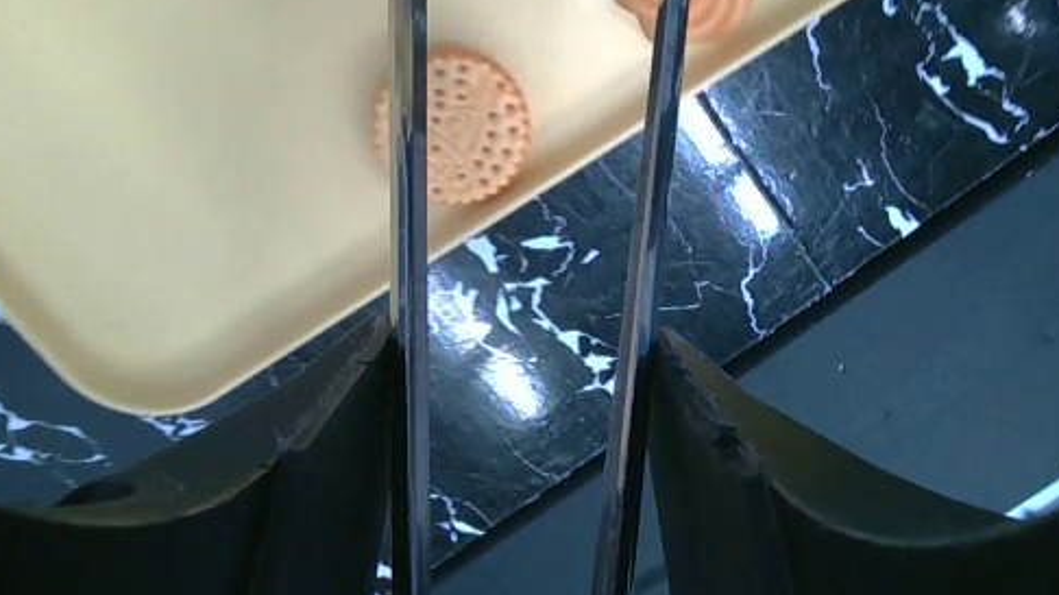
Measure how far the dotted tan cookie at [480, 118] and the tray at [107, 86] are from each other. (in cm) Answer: about 11.3 cm
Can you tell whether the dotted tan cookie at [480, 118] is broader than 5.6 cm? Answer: no
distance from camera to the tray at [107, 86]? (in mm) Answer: about 255 mm
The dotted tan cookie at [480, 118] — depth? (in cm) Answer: about 25.5 cm
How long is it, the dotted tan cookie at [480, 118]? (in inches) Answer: about 1.7 in
